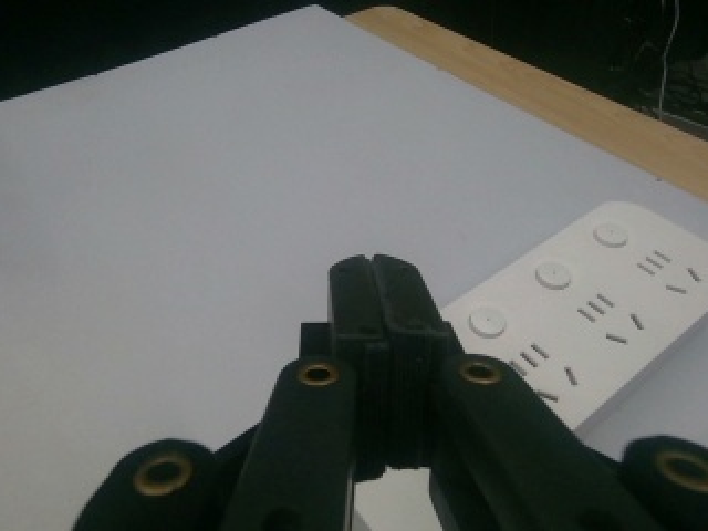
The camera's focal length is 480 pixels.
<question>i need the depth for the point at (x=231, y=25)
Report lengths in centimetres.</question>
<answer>52.2</answer>
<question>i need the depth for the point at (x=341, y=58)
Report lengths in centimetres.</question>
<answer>44.7</answer>
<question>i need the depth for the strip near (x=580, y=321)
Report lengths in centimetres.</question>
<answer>20.7</answer>
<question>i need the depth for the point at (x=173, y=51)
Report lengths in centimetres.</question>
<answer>46.5</answer>
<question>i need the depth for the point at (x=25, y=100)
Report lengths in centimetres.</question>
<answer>40.1</answer>
